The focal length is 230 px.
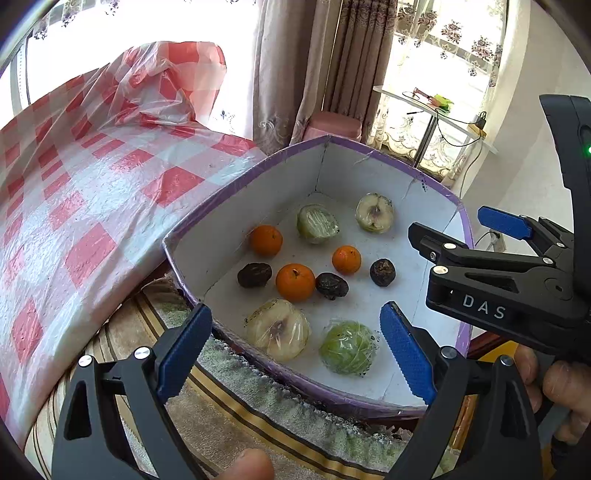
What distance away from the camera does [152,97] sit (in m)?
0.281

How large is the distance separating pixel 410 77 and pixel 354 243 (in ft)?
5.027

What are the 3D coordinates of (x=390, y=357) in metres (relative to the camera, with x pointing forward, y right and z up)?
(0.226, 0.108, -0.130)

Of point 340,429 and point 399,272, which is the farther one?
point 399,272

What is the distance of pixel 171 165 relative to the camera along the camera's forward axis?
8.96 inches

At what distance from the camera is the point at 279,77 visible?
795mm

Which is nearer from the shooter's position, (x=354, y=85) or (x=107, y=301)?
(x=107, y=301)

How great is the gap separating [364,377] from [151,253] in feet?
0.780

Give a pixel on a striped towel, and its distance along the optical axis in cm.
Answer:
[236, 402], 10.0 cm

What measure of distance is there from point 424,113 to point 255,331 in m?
1.742

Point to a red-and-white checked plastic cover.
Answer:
(81, 192)

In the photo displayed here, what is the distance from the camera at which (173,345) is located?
0.235 ft

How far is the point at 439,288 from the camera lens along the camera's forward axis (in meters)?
0.085

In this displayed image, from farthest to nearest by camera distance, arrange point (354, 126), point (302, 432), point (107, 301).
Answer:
point (354, 126) → point (107, 301) → point (302, 432)

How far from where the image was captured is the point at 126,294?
13.6 centimetres

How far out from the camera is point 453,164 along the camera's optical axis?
1340 mm

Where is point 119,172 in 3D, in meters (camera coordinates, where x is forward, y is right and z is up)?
(0.213, -0.225, 0.093)

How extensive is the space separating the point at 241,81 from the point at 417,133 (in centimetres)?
128.7

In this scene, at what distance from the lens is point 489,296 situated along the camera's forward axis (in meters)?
0.068

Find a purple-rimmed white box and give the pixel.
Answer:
(373, 157)
